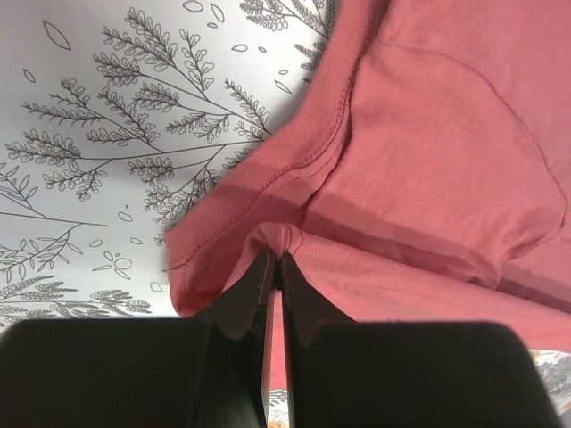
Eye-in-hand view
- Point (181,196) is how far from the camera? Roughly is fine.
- 165 millimeters.
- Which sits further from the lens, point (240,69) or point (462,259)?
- Point (462,259).
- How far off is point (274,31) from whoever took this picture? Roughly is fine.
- 135 millimeters.
